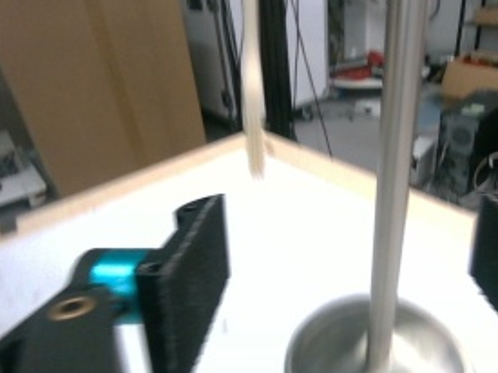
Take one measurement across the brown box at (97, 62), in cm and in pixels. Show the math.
True span ≈ 76.0 cm
Edge pixels: (12, 95), (184, 30)
Span in the image = √((184 − 12)² + (95 − 30)²) = 184 px
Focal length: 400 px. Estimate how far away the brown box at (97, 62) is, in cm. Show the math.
Depth = focal length × true span ÷ span in the image = 400 × 76.0 ÷ 184 = 165.2 cm
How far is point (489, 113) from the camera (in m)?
1.614
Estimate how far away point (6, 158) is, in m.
1.865
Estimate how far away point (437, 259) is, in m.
0.417
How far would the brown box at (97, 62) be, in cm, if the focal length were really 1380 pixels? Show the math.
Depth = focal length × true span ÷ span in the image = 1380 × 76.0 ÷ 184 = 570.0 cm
